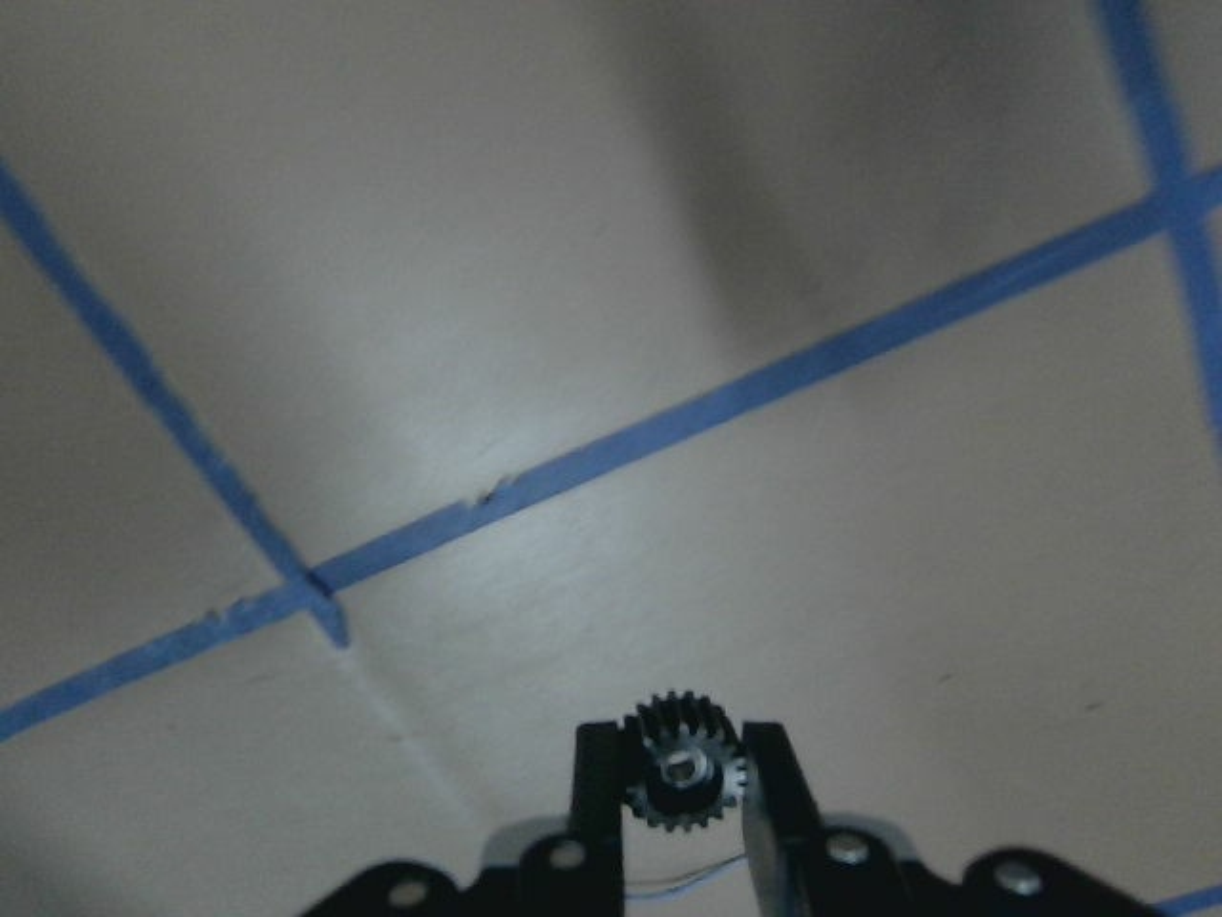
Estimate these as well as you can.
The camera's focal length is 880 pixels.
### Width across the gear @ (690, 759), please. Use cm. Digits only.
1.7

